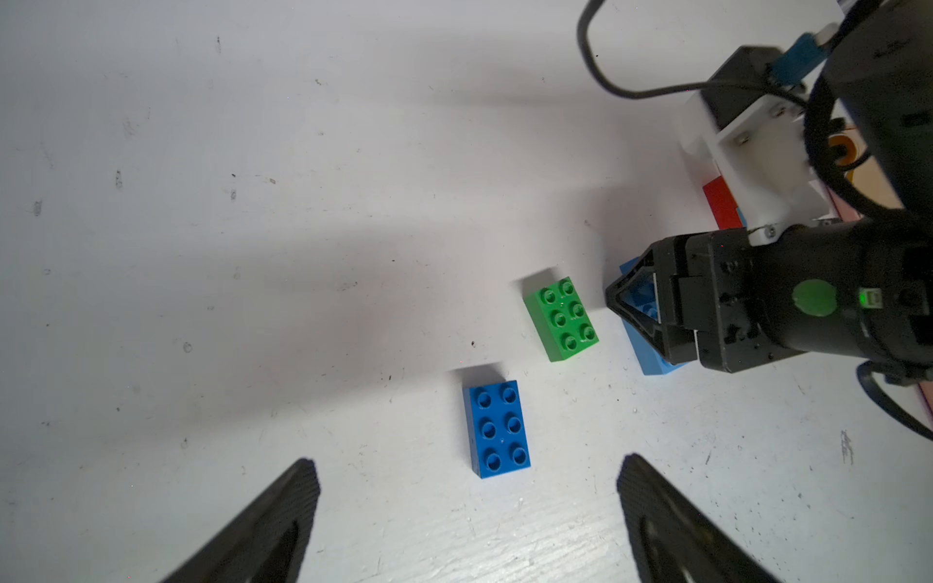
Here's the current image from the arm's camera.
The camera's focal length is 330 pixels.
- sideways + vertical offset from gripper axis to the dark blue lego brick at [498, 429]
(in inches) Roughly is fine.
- 1 in right and 3 in down.
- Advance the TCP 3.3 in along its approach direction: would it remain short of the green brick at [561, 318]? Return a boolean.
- True
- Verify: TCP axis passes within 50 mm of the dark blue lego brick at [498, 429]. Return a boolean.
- False
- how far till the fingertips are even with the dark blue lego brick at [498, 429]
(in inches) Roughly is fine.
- 3 in.
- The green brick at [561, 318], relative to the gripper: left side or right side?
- Right.
